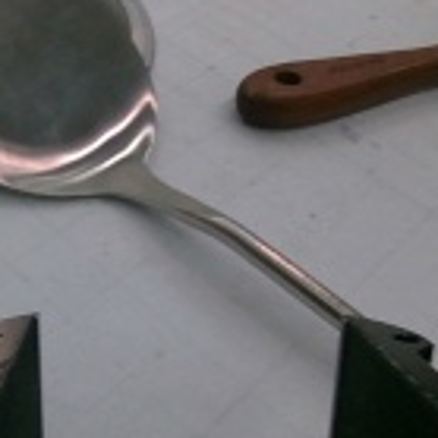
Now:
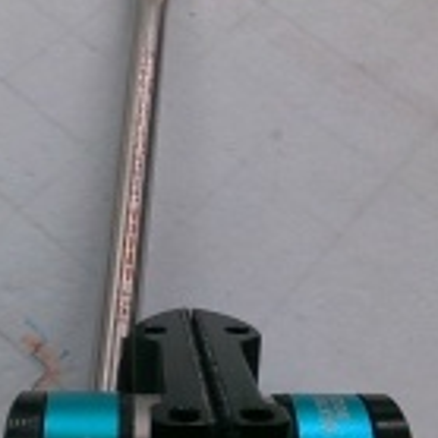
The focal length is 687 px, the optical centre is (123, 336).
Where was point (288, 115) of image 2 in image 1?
[171, 337]
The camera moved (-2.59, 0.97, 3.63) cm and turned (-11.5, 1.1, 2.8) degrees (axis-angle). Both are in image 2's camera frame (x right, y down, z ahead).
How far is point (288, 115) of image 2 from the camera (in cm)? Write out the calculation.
In image 1: (171, 337)
Lens distortion: small
Without the rotation = (171, 337) rotated by (11.5, -1.1, -2.8) degrees = (155, 195)
Parallax in x = 155 - 288 = -133 px
Pixels from centre = 155 - 123 = 32 px
Depth = (focal length * move right - pixels from centre * move ahead) / parallax = (687 * (-2.59) - 32 * 3.63) / (-133) = (-1779.33 - 116.16) / (-133) = -1895.49 / (-133) = 14.3 cm
